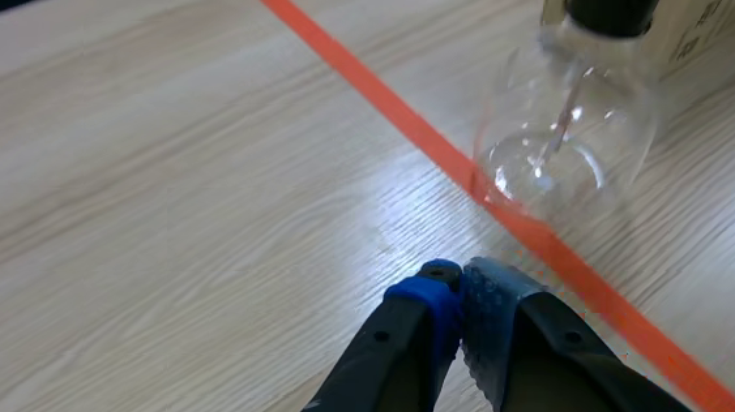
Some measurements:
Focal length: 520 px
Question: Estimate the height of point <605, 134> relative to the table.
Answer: Point <605, 134> is 2.5 inches above the table.

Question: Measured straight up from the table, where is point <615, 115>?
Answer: Relative to the table, the height of point <615, 115> is 2.9 inches.

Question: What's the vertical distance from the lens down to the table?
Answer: The lens's height over the table is 9.9 inches.

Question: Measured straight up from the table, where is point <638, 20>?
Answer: Point <638, 20> is 4.8 inches above the table.

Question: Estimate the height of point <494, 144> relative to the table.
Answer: Measured up from the table, point <494, 144> is at 1.7 inches.

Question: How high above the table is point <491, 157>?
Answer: Point <491, 157> is 1.4 inches above the table.

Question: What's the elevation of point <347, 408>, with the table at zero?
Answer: Point <347, 408> is 7.2 inches above the table.

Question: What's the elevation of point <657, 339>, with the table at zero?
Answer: Relative to the table, the height of point <657, 339> is 0.0 inches.

